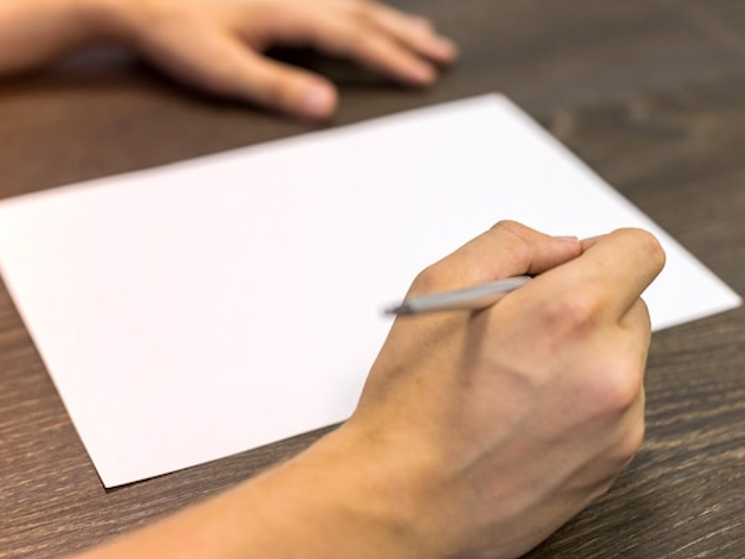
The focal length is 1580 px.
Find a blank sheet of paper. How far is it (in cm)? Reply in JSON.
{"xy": [280, 273], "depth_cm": 77.2}
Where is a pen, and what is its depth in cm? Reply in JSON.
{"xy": [460, 297], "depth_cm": 58.6}
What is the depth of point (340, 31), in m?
0.989
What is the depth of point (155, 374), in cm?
70.5
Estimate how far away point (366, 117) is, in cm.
93.2
